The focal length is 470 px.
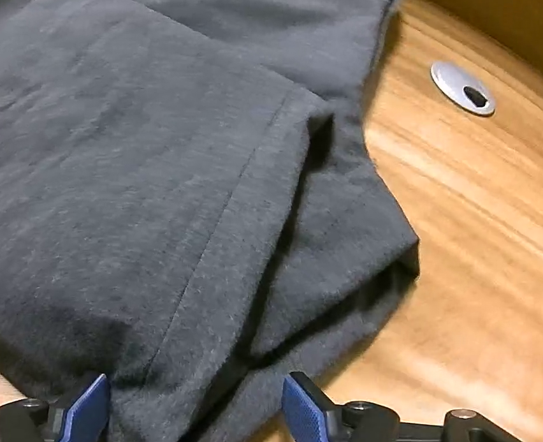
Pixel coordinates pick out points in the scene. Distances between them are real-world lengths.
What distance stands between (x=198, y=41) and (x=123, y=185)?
0.087 meters

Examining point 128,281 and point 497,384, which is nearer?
point 128,281

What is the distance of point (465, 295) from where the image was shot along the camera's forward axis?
0.240m

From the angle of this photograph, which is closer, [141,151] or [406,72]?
[141,151]

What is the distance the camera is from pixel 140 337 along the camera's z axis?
0.450ft

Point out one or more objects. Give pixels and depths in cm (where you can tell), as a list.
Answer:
- silver cable grommet (462, 87)
- trousers (111, 122): 17.9 cm

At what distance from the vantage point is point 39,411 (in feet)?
0.270

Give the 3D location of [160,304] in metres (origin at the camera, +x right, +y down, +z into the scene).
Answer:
(-0.034, 0.026, 0.142)

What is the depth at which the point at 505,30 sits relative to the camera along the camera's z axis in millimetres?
417

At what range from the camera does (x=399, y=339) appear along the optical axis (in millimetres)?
214

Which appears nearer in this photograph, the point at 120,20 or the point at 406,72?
the point at 120,20

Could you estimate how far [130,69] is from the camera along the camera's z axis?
0.195 meters

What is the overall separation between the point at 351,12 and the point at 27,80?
9.03 inches

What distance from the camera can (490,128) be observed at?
1.110 feet

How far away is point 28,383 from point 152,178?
87mm

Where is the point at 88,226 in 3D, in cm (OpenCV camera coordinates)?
(-6.2, 0.1, 15.3)

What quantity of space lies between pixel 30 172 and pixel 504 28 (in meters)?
0.455

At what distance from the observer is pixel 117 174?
0.547ft
